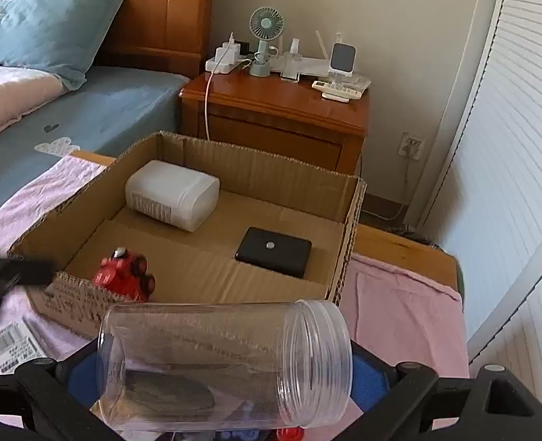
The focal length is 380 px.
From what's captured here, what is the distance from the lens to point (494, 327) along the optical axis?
569 millimetres

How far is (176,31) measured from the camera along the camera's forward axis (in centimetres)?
101.5

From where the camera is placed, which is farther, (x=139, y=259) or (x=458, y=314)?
(x=458, y=314)

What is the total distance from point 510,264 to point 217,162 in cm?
58.4

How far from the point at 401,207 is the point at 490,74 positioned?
62.5cm

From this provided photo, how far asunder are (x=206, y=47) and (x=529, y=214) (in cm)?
96.4

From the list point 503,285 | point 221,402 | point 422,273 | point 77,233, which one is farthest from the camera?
point 503,285

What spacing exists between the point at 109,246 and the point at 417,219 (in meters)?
1.261

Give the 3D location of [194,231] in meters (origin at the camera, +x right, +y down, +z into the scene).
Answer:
(-0.078, 0.011, 0.389)

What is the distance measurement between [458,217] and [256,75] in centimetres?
70.3

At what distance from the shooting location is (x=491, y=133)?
88.0 cm

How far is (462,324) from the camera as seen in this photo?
363mm

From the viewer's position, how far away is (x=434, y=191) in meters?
1.284

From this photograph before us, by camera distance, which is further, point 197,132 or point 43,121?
point 197,132

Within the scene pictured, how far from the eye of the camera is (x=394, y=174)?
1348 millimetres

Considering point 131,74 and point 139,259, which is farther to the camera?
point 131,74

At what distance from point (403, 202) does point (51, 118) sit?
1.202 meters

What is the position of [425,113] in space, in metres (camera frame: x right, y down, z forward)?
(0.522, -0.364, 1.188)

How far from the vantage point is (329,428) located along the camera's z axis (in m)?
0.245

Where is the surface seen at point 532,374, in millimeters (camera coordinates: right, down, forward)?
(376, 202, 418)

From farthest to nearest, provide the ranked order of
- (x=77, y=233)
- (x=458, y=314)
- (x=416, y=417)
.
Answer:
1. (x=458, y=314)
2. (x=77, y=233)
3. (x=416, y=417)

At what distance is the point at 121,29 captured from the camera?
103.9cm

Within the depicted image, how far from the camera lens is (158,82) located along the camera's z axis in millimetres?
997
